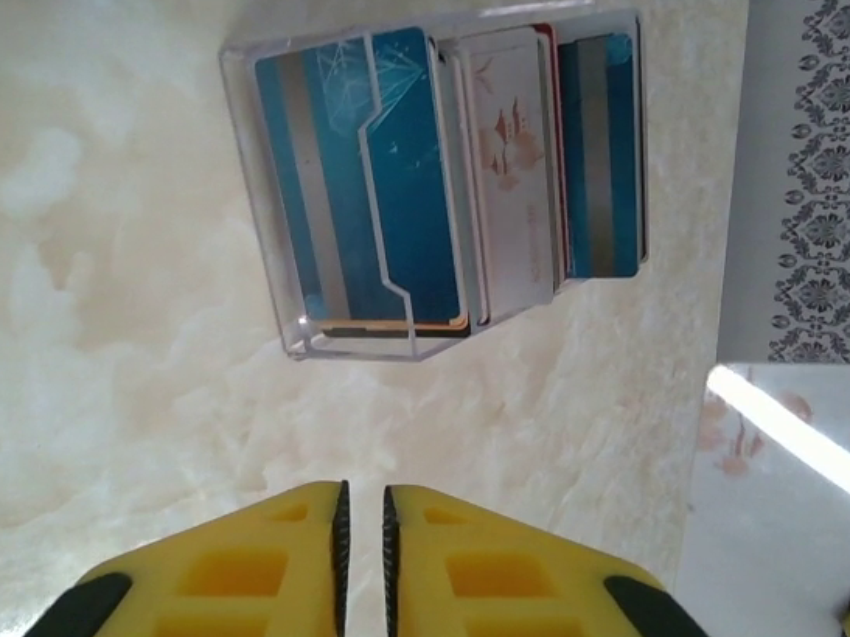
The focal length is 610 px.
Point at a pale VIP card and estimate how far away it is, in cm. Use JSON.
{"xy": [502, 73], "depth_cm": 18.9}
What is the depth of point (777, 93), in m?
0.560
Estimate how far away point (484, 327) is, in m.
0.204
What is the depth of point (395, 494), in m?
0.085
